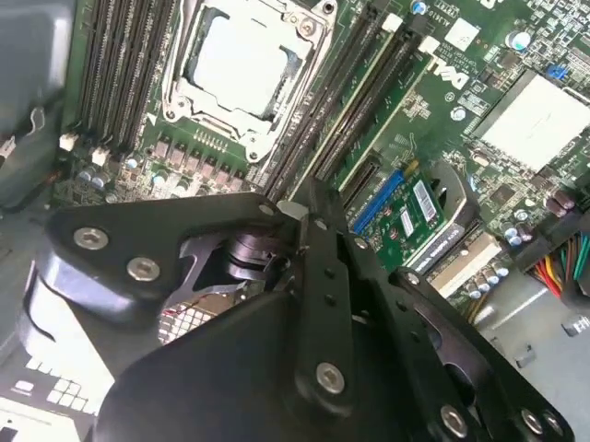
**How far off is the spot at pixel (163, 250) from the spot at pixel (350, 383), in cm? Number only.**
4.8

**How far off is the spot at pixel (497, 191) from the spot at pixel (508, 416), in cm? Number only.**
18.5

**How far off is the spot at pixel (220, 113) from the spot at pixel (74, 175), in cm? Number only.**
12.2

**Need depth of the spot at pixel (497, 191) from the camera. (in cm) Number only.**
23.5

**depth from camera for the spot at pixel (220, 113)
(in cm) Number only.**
21.4

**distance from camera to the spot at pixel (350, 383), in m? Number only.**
0.066

